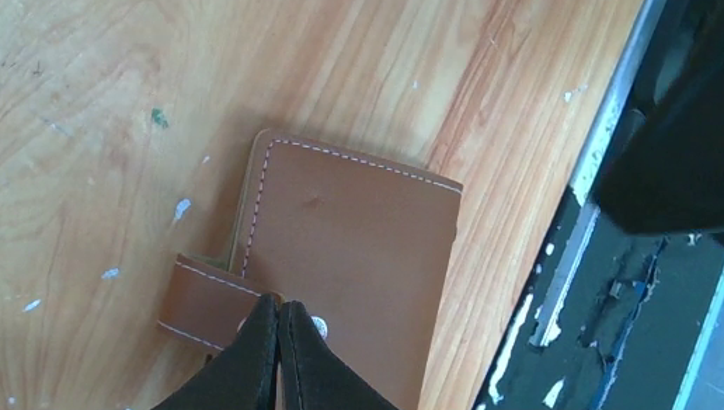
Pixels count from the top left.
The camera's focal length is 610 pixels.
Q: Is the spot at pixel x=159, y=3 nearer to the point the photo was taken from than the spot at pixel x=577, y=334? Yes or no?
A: yes
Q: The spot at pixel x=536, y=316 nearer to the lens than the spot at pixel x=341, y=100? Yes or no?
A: no
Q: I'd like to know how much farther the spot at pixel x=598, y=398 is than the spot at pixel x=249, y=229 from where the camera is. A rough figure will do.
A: 12 centimeters
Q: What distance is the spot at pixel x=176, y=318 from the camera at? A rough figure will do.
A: 16 centimeters
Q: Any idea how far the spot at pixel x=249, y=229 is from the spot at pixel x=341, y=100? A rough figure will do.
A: 6 centimeters
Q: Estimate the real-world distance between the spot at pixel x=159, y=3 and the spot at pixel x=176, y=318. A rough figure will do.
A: 9 centimeters
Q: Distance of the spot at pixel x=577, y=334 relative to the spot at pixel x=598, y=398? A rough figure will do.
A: 3 centimeters
